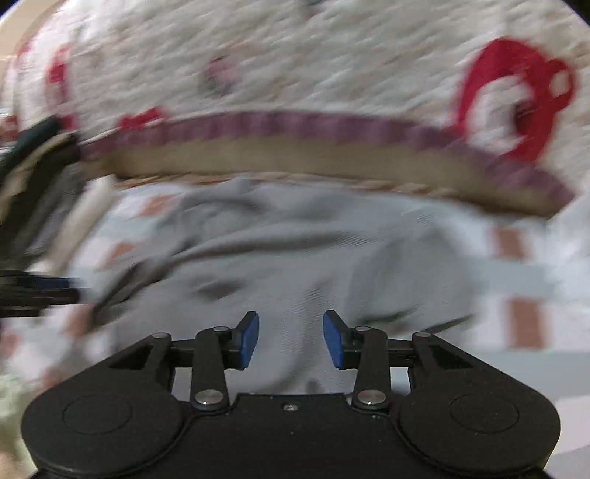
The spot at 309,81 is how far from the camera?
32.6 centimeters.
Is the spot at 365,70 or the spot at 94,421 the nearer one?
The spot at 94,421.
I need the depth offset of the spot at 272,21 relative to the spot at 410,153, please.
-9.5 centimeters.
